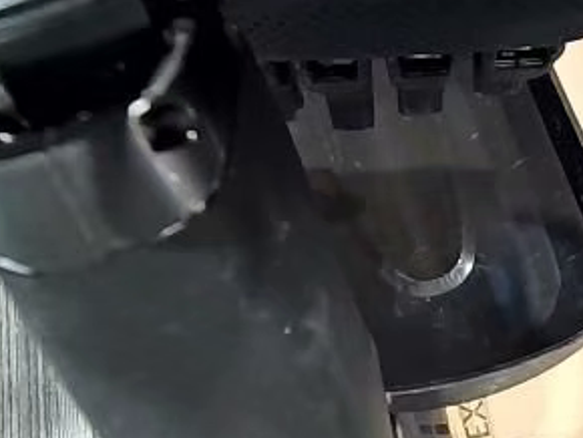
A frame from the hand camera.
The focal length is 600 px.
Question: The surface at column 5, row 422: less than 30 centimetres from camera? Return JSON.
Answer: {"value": false}

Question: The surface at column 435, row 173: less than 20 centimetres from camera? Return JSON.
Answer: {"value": false}

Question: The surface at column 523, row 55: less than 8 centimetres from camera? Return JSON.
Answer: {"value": false}

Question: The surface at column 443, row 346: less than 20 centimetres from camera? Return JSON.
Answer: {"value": false}

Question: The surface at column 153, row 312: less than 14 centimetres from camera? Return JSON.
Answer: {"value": true}

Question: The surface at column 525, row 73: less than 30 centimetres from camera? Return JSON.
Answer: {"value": true}

